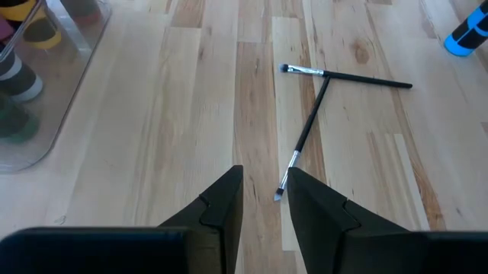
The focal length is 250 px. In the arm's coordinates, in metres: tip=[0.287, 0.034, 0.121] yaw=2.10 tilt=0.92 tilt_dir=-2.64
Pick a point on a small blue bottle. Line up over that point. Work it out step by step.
Small blue bottle: at (468, 36)
Where the gripper would land: (254, 235)
Error right in the picture ≈ 0.258 m
Error up in the picture ≈ 0.217 m
Picture right, in the arm's axes = (cos(yaw), sin(yaw)) = (cos(2.10), sin(2.10)) = (-0.505, 0.863)
Picture up, in the arm's axes = (-sin(yaw), cos(yaw)) = (-0.863, -0.505)
Move = error right × picture right + error up × picture up = 0.258 × (-0.505, 0.863) + 0.217 × (-0.863, -0.505) = (-0.318, 0.113) m
Target = tip + move = (0.287, 0.034) + (-0.318, 0.113) = (-0.031, 0.147) m
Length of the move = √((-0.318)² + 0.113²) = 0.337 m
Lined up to begin with (within 0.02 m)? 0.337 ≥ 0.02, so no
